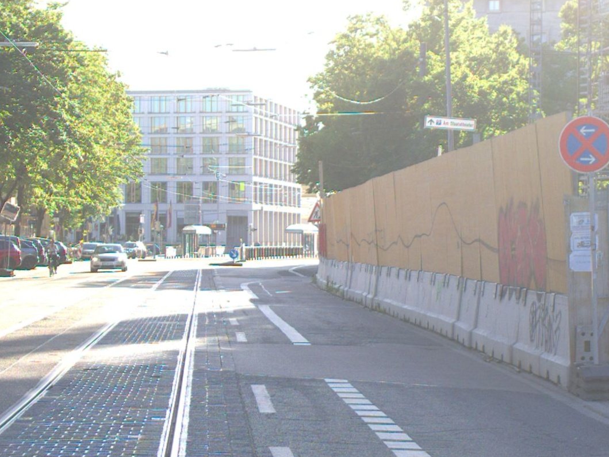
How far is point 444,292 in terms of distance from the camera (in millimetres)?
36049

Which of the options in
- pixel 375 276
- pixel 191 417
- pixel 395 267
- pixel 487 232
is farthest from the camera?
pixel 375 276

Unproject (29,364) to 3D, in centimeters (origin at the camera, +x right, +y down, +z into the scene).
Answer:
(-330, 162, 2358)

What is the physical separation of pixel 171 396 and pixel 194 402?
3.89 feet

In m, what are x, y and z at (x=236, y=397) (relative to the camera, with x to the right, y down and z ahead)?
(-0.67, 1.65, 19.42)

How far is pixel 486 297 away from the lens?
3028cm

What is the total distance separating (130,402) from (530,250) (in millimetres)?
9034

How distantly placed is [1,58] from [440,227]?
3593 centimetres

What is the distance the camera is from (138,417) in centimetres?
1663

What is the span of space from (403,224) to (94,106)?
33.5 metres

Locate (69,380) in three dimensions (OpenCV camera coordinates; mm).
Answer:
(-2538, 1623, 21163)

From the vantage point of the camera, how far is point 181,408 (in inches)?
703

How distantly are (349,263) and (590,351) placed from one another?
41304mm

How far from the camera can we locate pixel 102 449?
45.9 feet

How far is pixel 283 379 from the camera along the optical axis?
22.1 metres

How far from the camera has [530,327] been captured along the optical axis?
25.7 m

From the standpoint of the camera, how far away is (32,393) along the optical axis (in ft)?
63.0

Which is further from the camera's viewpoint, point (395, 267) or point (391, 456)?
point (395, 267)

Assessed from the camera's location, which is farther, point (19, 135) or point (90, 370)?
point (19, 135)

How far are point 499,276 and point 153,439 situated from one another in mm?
15110

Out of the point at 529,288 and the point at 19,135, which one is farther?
the point at 19,135

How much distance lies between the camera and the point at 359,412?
1787 centimetres

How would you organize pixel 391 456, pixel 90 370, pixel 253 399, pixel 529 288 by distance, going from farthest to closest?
pixel 529 288 → pixel 90 370 → pixel 253 399 → pixel 391 456
